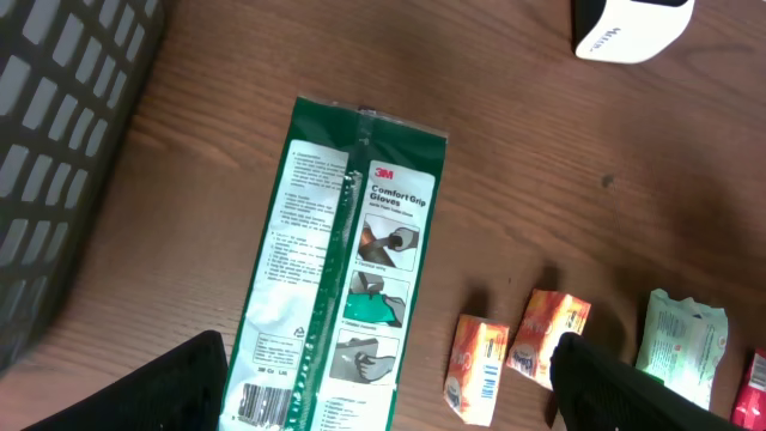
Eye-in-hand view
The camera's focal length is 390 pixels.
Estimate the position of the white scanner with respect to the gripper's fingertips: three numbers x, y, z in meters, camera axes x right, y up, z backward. (0.222, 0.205, -0.258)
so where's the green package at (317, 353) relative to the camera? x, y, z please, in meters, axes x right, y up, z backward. (-0.054, -0.109, -0.308)
